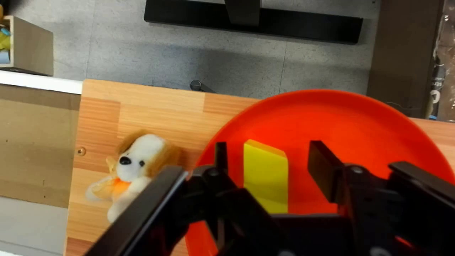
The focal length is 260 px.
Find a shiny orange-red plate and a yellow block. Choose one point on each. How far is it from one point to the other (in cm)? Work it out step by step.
Shiny orange-red plate: at (359, 117), depth ≈ 18.3 cm
Yellow block: at (266, 174), depth ≈ 17.8 cm
Difference in the image plane ≈ 7.7 cm
Depth difference = 18.3 - 17.8 = 0.5 cm
Straight-line distance = √(difference in the image plane² + depth difference²) = √(7.7² + 0.5²) = 7.7 cm
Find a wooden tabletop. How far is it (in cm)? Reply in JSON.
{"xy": [171, 113], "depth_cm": 21.3}
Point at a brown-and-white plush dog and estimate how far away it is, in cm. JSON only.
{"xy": [135, 174], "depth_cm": 18.3}
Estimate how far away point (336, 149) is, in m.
0.190
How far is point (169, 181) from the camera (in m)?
0.108
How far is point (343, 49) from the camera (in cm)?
73.3
